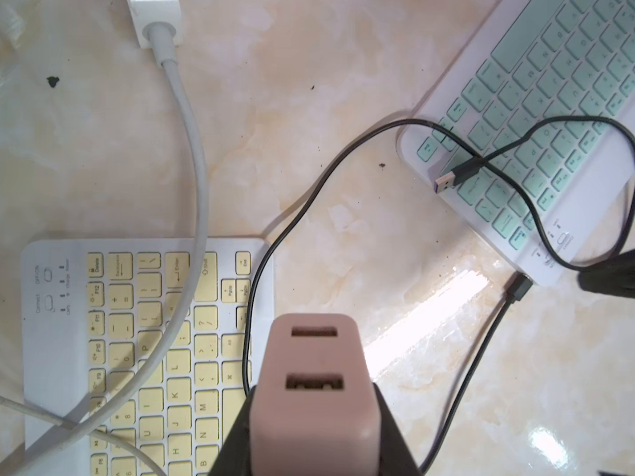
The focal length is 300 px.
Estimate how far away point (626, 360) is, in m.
0.228
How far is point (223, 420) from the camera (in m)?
0.194
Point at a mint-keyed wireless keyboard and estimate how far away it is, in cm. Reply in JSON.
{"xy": [609, 47], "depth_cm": 21.6}
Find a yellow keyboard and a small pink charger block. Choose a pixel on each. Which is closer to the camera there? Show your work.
Yellow keyboard: pixel (102, 288), depth ≈ 18.3 cm
Small pink charger block: pixel (315, 409), depth ≈ 5.9 cm
Depths: 5.9 < 18.3
Answer: small pink charger block
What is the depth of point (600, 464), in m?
0.230
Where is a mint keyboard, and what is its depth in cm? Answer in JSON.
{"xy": [579, 49], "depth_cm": 21.3}
